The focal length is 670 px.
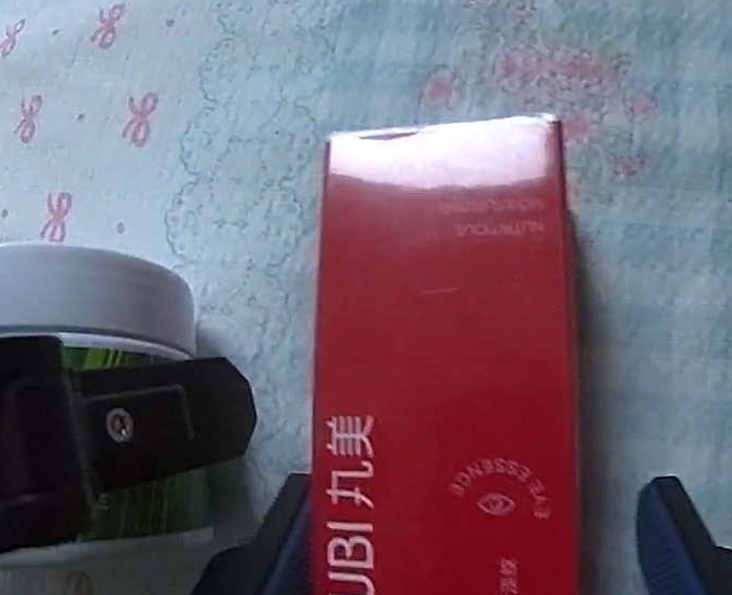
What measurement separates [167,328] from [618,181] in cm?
9.7

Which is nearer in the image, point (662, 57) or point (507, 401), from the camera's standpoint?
point (507, 401)

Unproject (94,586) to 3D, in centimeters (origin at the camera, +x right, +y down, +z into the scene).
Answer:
(-7.3, 7.2, 15.0)

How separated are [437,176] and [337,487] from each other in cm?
5.1

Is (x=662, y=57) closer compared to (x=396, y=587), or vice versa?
(x=396, y=587)

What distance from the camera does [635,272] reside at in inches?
5.03

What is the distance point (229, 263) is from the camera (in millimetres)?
156

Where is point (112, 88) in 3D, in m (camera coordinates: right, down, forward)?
(-0.077, -0.061, 0.180)

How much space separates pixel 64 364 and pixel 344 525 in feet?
0.176

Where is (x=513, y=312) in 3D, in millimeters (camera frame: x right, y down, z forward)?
(22, 2, 97)

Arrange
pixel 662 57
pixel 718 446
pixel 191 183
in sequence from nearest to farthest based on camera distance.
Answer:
pixel 718 446
pixel 662 57
pixel 191 183

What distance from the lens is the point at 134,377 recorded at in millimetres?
111

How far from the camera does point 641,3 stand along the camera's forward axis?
0.141 m

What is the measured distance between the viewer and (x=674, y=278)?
0.125 meters

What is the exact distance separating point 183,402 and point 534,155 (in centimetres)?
7.6

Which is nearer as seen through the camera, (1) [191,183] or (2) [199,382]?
(2) [199,382]

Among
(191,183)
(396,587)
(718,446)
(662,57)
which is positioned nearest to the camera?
(396,587)

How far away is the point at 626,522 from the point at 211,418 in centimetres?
8.4

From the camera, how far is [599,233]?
13.2 cm

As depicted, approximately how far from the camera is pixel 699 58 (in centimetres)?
13.4

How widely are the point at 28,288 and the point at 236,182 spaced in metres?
0.067

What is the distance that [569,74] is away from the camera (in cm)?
14.2

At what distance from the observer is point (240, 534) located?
0.463ft
